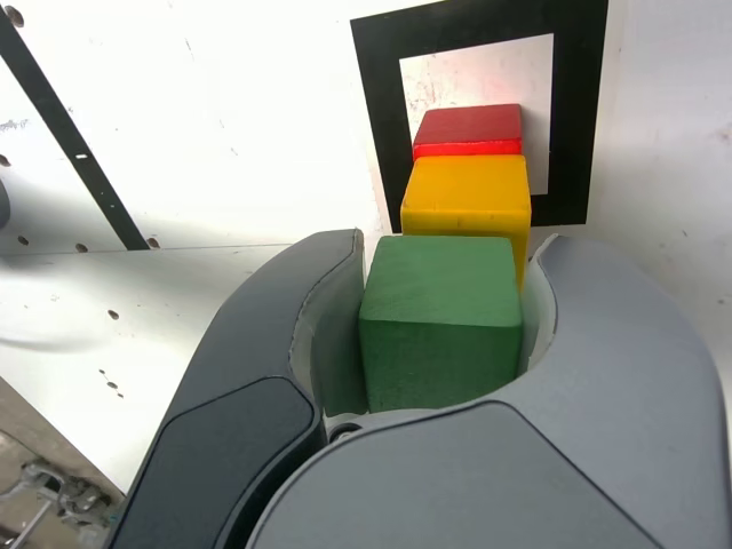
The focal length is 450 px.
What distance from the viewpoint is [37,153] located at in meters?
0.270

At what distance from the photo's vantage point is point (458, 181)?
0.153 metres

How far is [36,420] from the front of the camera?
2.632 meters

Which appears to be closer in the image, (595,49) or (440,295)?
(440,295)

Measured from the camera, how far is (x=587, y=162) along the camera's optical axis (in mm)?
199

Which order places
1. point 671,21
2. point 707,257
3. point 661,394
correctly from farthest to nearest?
point 707,257 > point 671,21 > point 661,394

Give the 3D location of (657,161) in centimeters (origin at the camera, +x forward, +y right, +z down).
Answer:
(19.2, 12.8, -4.9)

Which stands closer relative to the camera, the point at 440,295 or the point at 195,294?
the point at 440,295

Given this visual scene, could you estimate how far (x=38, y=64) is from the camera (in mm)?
232

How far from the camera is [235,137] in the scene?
0.763 feet

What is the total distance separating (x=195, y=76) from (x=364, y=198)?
0.102 m

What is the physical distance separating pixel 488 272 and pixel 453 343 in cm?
2.2

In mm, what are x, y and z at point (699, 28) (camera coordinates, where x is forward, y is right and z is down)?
(161, 122, -89)

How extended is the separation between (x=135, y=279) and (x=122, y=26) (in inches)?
6.93

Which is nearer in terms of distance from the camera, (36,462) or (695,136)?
(695,136)

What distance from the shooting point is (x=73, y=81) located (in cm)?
23.4

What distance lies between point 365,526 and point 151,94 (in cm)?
24.0

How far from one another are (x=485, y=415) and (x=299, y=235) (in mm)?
214

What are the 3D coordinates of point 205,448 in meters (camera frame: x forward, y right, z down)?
(0.066, -0.023, 0.026)

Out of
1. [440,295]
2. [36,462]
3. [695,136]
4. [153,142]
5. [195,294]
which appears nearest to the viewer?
[440,295]

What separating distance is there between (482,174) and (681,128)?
0.320 ft

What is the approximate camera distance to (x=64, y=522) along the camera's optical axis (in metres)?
2.981

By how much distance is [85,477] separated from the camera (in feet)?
9.493
